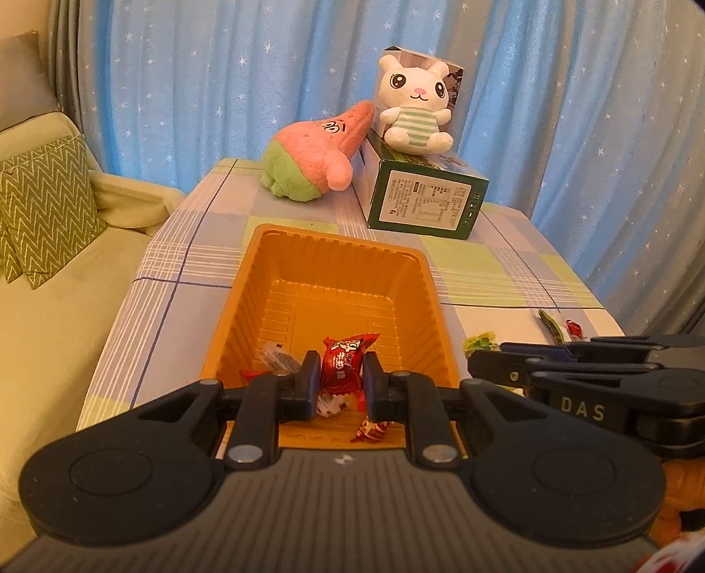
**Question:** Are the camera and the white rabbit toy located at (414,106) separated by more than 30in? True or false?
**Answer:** false

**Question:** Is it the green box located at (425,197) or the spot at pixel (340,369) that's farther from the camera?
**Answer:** Looking at the green box located at (425,197) and the spot at pixel (340,369), the one further back is the green box located at (425,197).

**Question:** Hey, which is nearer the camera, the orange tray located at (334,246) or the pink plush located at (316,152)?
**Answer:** Of the two, the orange tray located at (334,246) and the pink plush located at (316,152), the one nearest the camera is the orange tray.

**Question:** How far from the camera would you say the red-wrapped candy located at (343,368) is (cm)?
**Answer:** The red-wrapped candy located at (343,368) is at a depth of 14.7cm.

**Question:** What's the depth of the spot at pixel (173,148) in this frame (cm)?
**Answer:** From the lens, the spot at pixel (173,148) is about 97.5cm away.

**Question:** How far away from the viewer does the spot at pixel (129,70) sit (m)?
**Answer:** The spot at pixel (129,70) sits 0.765m from the camera.

